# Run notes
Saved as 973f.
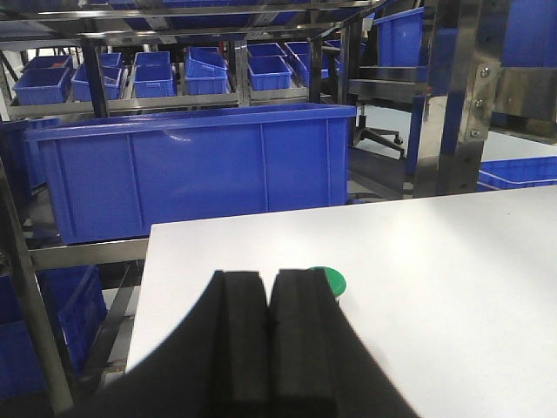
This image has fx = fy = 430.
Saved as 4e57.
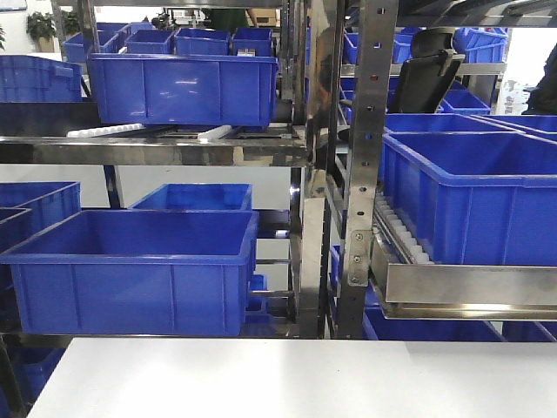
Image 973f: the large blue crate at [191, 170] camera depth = 24.8in
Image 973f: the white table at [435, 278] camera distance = 17.6in
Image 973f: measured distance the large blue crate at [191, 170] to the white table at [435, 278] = 14.2in
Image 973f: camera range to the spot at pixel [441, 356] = 13.9in
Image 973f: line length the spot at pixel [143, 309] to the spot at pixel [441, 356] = 10.7in
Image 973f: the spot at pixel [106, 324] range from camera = 46.4in
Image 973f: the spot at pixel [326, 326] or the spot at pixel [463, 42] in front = The spot at pixel [326, 326]
